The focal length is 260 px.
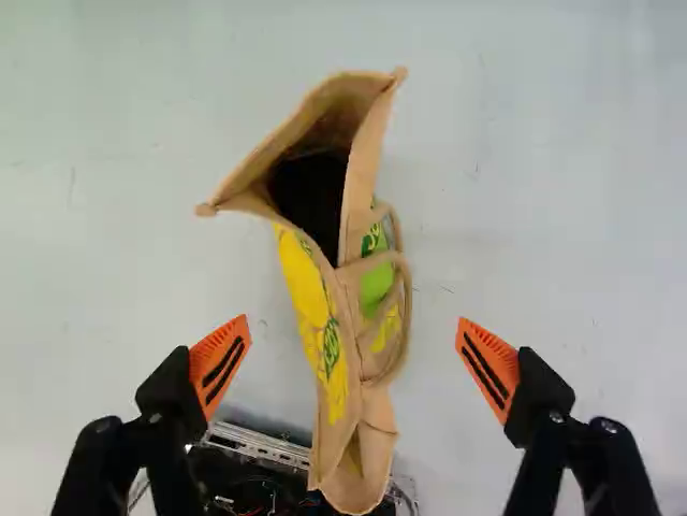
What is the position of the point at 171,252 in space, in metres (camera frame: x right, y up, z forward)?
(-0.395, 0.034, 0.551)

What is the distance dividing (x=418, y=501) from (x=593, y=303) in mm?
686

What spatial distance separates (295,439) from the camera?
64.8 centimetres

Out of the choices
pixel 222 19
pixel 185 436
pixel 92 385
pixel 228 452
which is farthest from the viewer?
pixel 92 385

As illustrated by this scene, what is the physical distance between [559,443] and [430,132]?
1.777 ft

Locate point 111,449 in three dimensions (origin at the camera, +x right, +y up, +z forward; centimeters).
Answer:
(-9.2, -6.9, 9.4)

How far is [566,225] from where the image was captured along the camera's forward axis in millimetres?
552

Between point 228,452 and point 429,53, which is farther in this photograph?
point 228,452

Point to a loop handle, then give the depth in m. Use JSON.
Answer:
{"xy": [407, 290], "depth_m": 0.489}

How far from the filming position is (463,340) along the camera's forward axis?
0.561ft

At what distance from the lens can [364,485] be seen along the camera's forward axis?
1.134 feet

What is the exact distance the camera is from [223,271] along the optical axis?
0.562m

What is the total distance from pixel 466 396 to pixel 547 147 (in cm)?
58.7

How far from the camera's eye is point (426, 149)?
0.518 meters

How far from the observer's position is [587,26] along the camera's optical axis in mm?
473

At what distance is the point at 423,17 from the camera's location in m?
0.470

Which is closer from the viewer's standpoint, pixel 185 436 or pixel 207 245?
pixel 185 436
